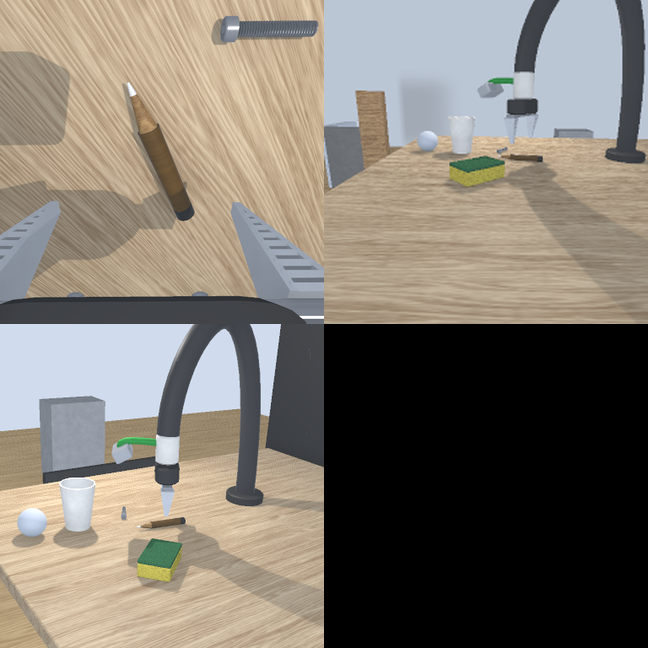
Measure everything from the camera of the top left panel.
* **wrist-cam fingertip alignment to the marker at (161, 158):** 1 cm to the right and 1 cm up
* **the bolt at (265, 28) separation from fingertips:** 11 cm
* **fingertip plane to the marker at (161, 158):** 4 cm
